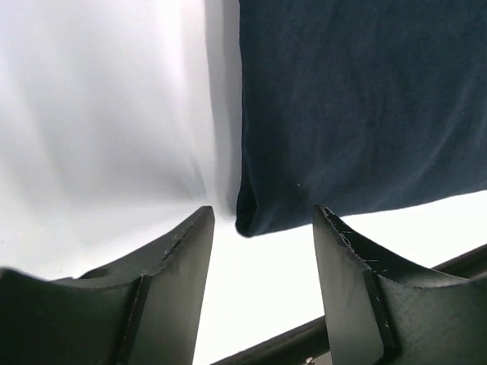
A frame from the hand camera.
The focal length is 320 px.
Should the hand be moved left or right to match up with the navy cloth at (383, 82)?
right

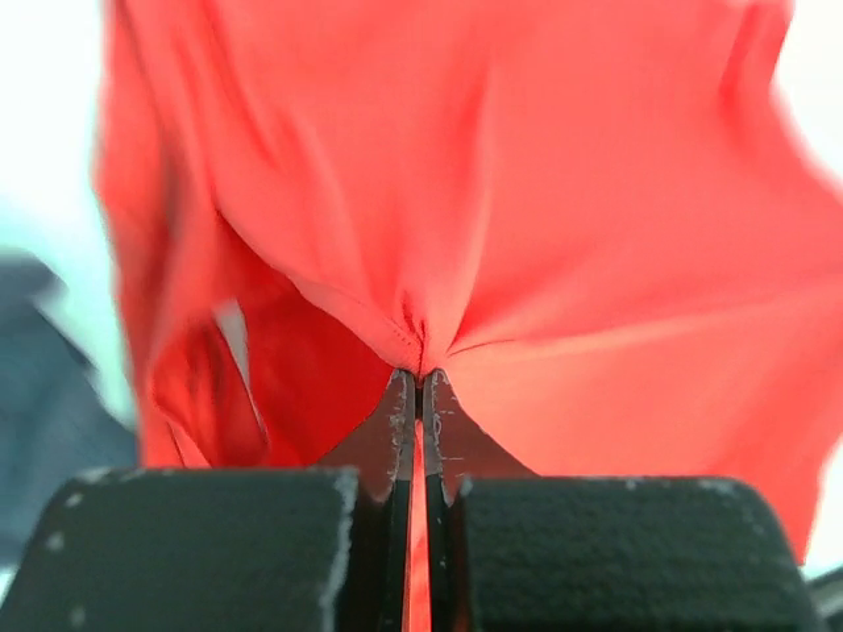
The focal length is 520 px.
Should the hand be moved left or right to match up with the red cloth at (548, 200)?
right

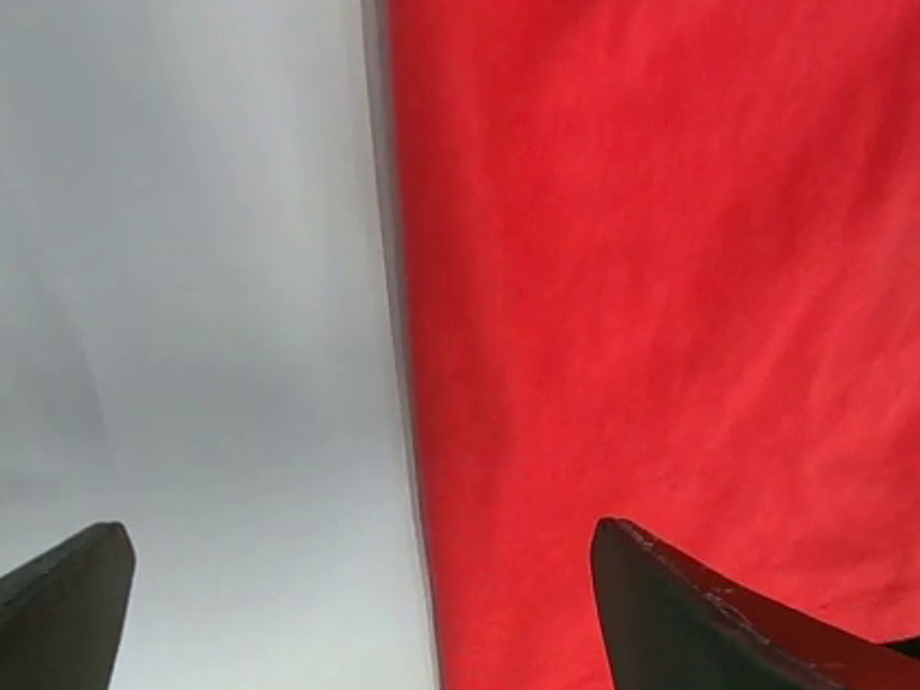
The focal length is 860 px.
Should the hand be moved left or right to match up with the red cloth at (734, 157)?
right

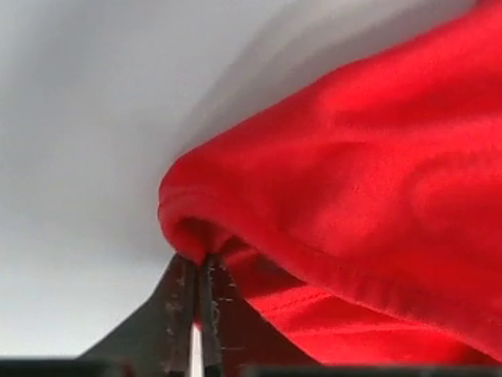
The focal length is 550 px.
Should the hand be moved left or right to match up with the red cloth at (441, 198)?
right

